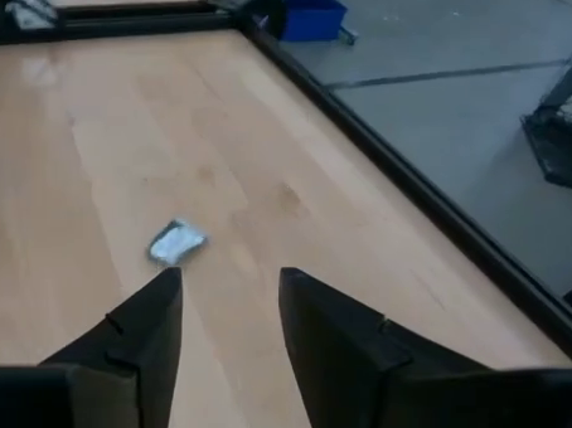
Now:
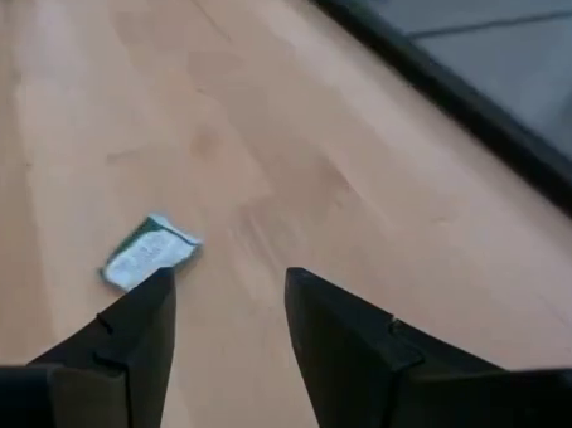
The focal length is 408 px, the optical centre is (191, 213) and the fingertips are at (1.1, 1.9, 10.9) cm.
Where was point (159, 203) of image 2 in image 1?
[178, 210]
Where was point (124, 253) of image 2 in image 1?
[160, 240]
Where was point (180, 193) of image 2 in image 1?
[192, 204]
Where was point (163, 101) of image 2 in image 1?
[174, 141]
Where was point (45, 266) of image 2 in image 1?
[112, 247]
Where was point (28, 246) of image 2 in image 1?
[98, 235]
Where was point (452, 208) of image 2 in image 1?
[366, 217]
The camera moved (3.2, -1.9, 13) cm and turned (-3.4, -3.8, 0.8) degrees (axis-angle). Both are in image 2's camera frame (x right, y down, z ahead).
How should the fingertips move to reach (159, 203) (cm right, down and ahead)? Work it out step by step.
In image 1: (178, 210)
Lens distortion: small
Corrected for the turn = (178, 210) rotated by (3.4, 3.8, -0.8) degrees = (205, 186)
Disparity in x = 205 − 159 = 46 px
Pixels from centre = 205 − 191 = 14 px
Depth = (focal length × move right − pixels from centre × move ahead) / disparity = (408 × 3.2 − 14 × 13) / 46 = (1305.6 − 182) / 46 = 1123.6 / 46 = 24.4 cm
Right of the camera = (x − centre x) × depth / focal length = (159 − 191) × 24.4 / 408 = -1.9 cm
Down from the camera = (y − centre y) × depth / focal length = (203 − 213) × 24.4 / 408 = -0.6 cm
Offset = (right, down, depth) − fingertips = (-1.9, -0.6, 24.4) − (1.1, 1.9, 10.9) = (-3.0, -2.5, 13.5) cm
Is that point where the fingertips would close? no
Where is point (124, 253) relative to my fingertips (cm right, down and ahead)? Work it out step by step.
In image 1: (160, 240)
Lens distortion: small
Corrected for the turn = (160, 240) rotated by (3.4, 3.8, -0.8) degrees = (187, 216)
Disparity in x = 187 − 124 = 63 px
Pixels from centre = 187 − 191 = -4 px
Depth = (focal length × move right − pixels from centre × move ahead) / disparity = (408 × 3.2 − (-4) × 13) / 63 = (1305.6 − (-52)) / 63 = 1357.6 / 63 = 21.5 cm
Right of the camera = (x − centre x) × depth / focal length = (124 − 191) × 21.5 / 408 = -3.5 cm
Down from the camera = (y − centre y) × depth / focal length = (253 − 213) × 21.5 / 408 = 2.1 cm
Offset = (right, down, depth) − fingertips = (-3.5, 2.1, 21.5) − (1.1, 1.9, 10.9) = (-4.6, 0.2, 10.6) cm
Is that point where the fingertips would close? no
